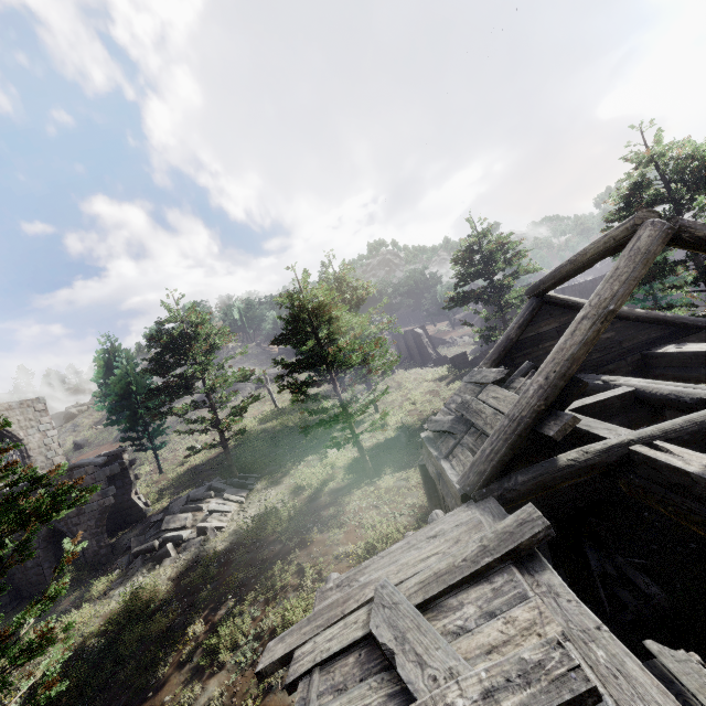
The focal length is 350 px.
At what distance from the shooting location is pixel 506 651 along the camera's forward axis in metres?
2.85

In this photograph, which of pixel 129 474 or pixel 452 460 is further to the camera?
pixel 129 474

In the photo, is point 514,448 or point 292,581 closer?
point 514,448

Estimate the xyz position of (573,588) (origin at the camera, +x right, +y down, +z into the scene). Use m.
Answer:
(4.98, 5.32, 7.98)

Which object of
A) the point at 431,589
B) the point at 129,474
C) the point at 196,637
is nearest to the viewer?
the point at 431,589

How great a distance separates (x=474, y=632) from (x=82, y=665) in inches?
566

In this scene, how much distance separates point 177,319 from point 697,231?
69.0ft

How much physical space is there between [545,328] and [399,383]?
2308 cm

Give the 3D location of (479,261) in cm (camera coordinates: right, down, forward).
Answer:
(842, -607, 2353)

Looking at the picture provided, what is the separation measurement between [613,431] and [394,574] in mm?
4135

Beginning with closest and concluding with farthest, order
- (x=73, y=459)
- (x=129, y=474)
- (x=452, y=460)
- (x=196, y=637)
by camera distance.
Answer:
(x=452, y=460)
(x=196, y=637)
(x=129, y=474)
(x=73, y=459)

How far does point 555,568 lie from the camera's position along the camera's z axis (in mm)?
8445

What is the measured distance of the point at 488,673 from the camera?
2627 mm

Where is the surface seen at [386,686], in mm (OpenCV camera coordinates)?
(296, 2936, 3105)

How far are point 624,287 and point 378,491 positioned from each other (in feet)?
37.7

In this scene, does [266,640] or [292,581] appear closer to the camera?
[266,640]

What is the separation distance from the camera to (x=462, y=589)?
12.1 ft

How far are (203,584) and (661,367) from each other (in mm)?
15740

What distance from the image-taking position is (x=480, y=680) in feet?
8.56

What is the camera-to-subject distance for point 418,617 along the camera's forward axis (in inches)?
140

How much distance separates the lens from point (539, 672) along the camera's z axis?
247 centimetres

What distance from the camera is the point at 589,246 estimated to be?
707 cm

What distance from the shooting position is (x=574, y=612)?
2.94 metres
